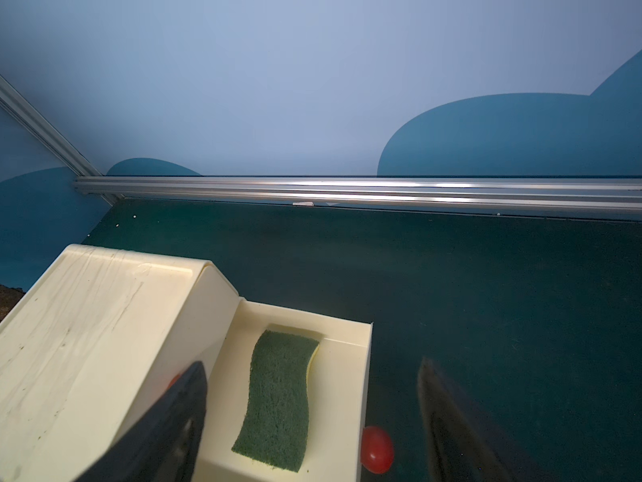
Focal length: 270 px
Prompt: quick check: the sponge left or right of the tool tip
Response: left

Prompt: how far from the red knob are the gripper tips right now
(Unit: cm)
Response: about 19.4cm

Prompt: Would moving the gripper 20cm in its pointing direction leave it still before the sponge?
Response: no

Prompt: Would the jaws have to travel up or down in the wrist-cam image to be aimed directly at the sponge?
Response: down

